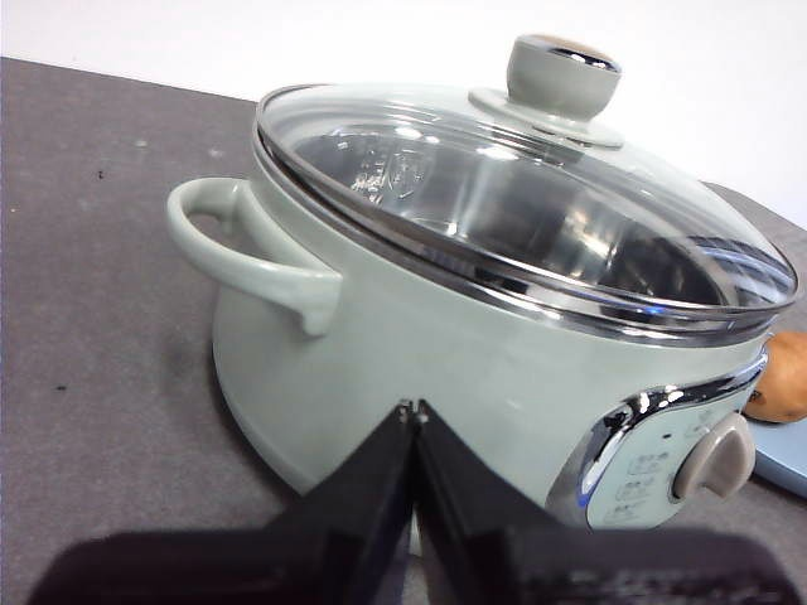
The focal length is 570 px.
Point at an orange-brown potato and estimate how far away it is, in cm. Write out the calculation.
Pixel: (779, 402)
Edges: (775, 335), (775, 421)
Span in the image = 421 − 335 = 86 px
True span ≈ 6.1 cm
Depth = focal length × true span ÷ span in the image = 570 × 6.1 ÷ 86 = 40.4 cm
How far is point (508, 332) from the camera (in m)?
0.17
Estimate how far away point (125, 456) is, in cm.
24.7
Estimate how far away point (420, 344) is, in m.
0.18
